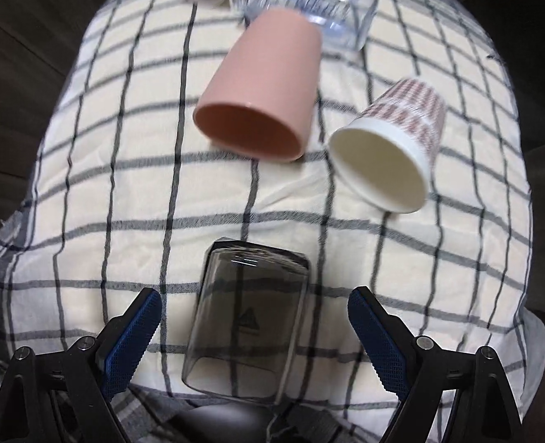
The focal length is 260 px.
### Work out how far the pink cup at pixel (x=262, y=93) is from the camera's viewpoint. Tell me briefly.
Somewhere near 12.4 centimeters.

### Work out how far pixel (x=65, y=236) is from the camera's viewpoint. Tell me briefly.
Somewhere near 18.6 centimeters.

### Work out how far the checked cloth at pixel (x=126, y=167) is from the camera's viewpoint. Tell me briefly.
Somewhere near 19.1 centimeters.

### Work out how far the patterned paper cup at pixel (x=391, y=147) is from the camera's viewpoint. Tell me briefly.
Somewhere near 12.8 centimeters.

